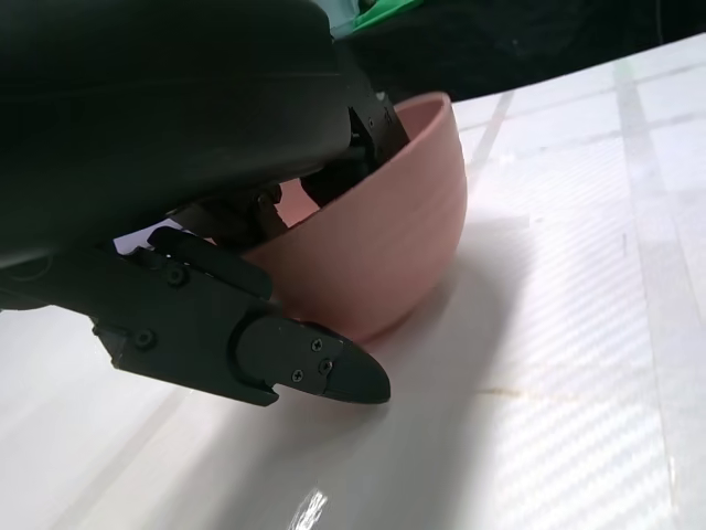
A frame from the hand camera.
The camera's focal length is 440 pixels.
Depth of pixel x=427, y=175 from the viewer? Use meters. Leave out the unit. 0.126
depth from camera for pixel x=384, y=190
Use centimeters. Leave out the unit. 11.8
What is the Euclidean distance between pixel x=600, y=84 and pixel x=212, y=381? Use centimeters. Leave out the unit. 36.7
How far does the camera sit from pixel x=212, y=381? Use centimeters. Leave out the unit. 9.1
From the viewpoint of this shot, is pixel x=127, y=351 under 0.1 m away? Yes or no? yes
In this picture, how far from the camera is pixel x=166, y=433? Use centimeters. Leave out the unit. 17.4
